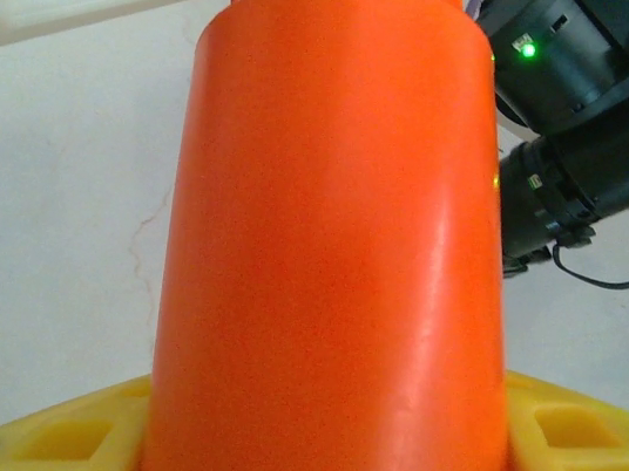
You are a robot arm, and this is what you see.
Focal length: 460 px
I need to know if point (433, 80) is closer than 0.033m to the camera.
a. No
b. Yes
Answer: a. No
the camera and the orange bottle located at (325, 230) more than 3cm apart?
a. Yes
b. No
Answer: a. Yes
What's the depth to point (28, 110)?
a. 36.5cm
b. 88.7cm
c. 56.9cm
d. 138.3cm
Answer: a. 36.5cm
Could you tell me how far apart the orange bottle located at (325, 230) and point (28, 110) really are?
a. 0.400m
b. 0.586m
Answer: a. 0.400m
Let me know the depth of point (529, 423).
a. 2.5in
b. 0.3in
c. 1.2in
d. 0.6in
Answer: a. 2.5in
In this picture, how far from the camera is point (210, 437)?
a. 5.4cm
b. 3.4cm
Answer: a. 5.4cm
